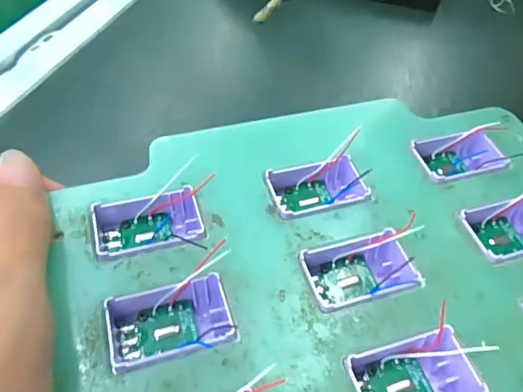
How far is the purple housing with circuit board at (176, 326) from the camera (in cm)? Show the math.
Edges: (107, 338), (229, 307)
True size: about 3.4 cm
Apparent size = sqrt((229 - 107)^2 + (338 - 307)^2) = 126 px
Focal length: about 460 px
Distance from the camera = focal length * true size / apparent size = 460 * 3.4 / 126 = 12.4 cm
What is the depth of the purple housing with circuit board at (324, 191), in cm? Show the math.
Edges: (270, 196), (362, 178)
True size: about 3.2 cm
Apparent size = sqrt((362 - 270)^2 + (196 - 178)^2) = 94 px
Distance from the camera = focal length * true size / apparent size = 460 * 3.2 / 94 = 15.7 cm
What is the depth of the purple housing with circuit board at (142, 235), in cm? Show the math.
Edges: (92, 234), (200, 212)
True size: about 3.4 cm
Apparent size = sqrt((200 - 92)^2 + (234 - 212)^2) = 110 px
Distance from the camera = focal length * true size / apparent size = 460 * 3.4 / 110 = 14.2 cm
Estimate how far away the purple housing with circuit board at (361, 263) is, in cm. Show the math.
Edges: (299, 260), (423, 228)
True size: about 3.8 cm
Apparent size = sqrt((423 - 299)^2 + (260 - 228)^2) = 128 px
Distance from the camera = focal length * true size / apparent size = 460 * 3.8 / 128 = 13.7 cm
